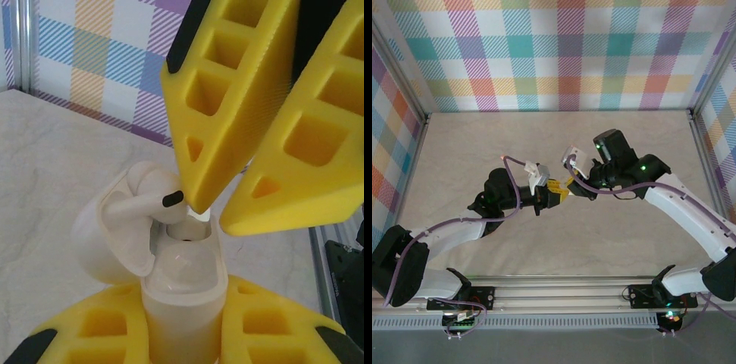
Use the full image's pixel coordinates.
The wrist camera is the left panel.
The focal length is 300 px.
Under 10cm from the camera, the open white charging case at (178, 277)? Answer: Yes
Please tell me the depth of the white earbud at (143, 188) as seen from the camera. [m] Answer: 0.086m
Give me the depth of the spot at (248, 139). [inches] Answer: 3.6in
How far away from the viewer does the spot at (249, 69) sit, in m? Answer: 0.072m
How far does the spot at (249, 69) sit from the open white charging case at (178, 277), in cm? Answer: 5.3cm
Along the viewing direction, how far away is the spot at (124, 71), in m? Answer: 0.688m
